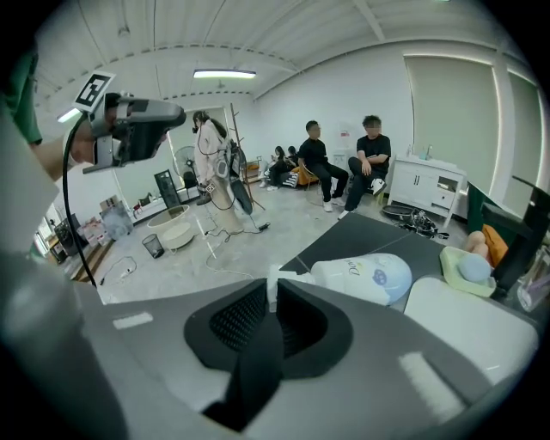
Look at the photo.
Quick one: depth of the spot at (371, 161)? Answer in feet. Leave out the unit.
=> 4.4
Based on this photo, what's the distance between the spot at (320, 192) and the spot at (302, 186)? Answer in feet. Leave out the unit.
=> 1.9
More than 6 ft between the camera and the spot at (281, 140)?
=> yes
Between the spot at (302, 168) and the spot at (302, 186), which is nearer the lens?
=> spot at (302, 168)
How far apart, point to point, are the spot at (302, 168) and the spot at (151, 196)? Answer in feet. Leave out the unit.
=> 12.7
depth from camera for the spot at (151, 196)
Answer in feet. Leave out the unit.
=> 9.1
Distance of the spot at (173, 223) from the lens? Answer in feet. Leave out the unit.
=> 4.4
